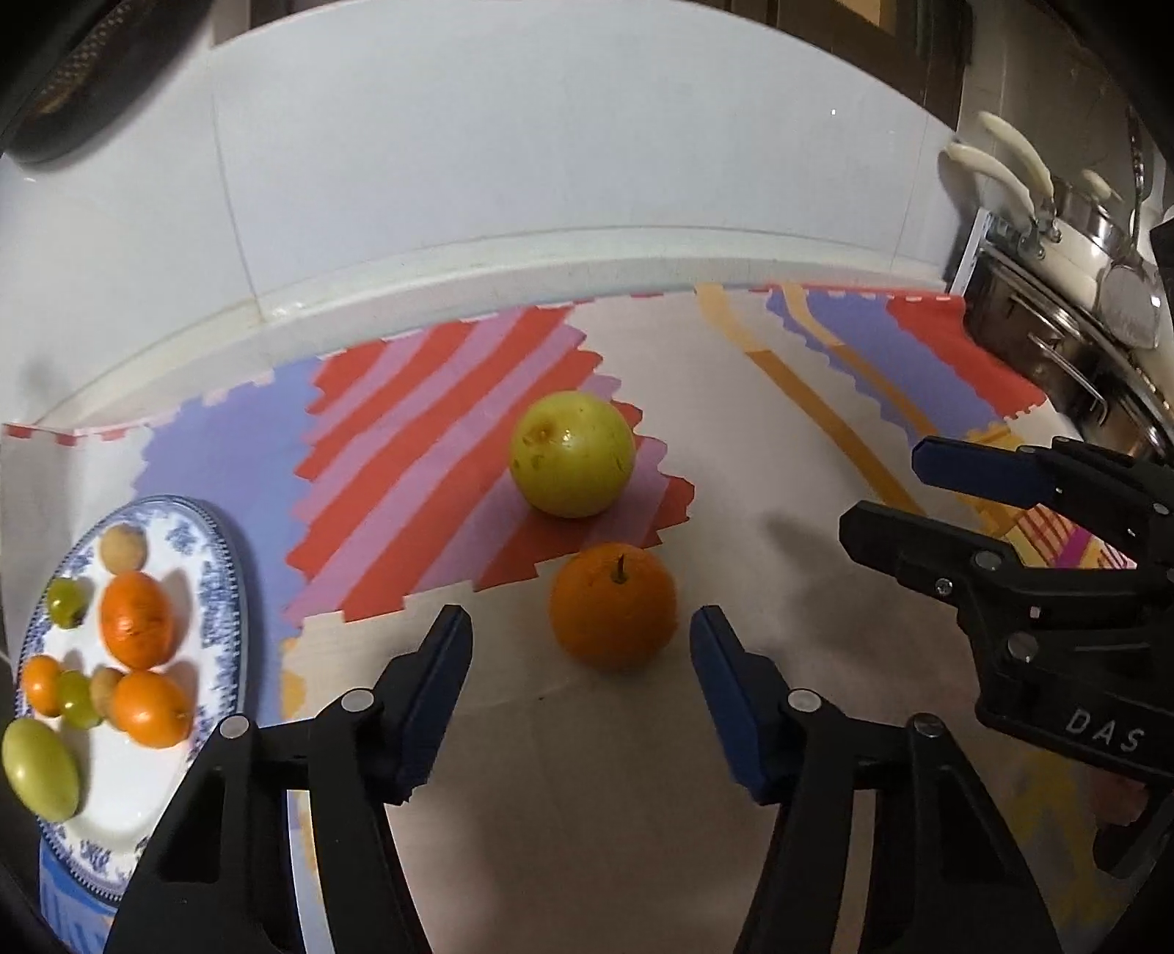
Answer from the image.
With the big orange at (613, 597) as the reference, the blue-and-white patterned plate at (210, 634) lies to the left in the picture.
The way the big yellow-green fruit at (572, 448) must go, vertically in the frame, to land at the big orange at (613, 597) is down.
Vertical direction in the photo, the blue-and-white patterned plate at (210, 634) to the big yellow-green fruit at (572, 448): up.
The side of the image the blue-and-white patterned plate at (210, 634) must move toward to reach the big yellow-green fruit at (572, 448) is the right.
